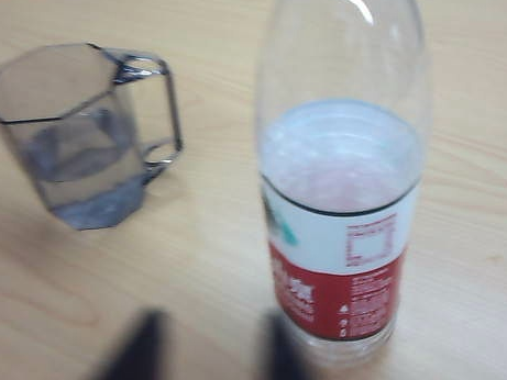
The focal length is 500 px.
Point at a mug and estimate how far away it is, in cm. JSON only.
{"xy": [81, 136], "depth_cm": 27.7}
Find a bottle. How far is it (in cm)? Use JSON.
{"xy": [341, 168], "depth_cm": 16.7}
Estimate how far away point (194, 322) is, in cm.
28.3
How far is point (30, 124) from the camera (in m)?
0.261
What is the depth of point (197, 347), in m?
0.272
